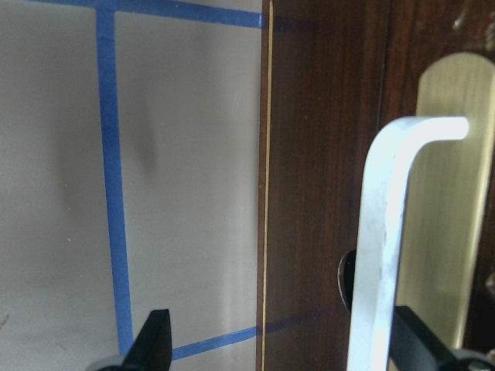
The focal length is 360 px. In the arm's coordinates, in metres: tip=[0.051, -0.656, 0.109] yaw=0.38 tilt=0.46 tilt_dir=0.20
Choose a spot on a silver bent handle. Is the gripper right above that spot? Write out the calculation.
Silver bent handle: pixel (379, 256)
Where the gripper would land: (199, 240)
Gap right in the picture ≈ 0.013 m
Gap up in the picture ≈ 0.041 m (measured parallel to the ground, though from here the point appears below the landing spot)
Picture right, in the arm's axes = (cos(yaw), sin(yaw)) = (cos(0.38), sin(0.38)) = (0.929, 0.371)
Picture up, in the arm's axes = (-sin(yaw), cos(yaw)) = (-0.371, 0.929)
Move = gap right × picture right + gap up × picture up = 0.013 × (0.929, 0.371) + 0.041 × (-0.371, 0.929) = (-0.003, 0.043) m
New position = tip + move = (0.051, -0.656) + (-0.003, 0.043) = (0.048, -0.613) m
Length of the move = √((-0.003)² + 0.043²) = 0.043 m
Lined up (within 0.02 m)? 0.043 ≥ 0.02, so no
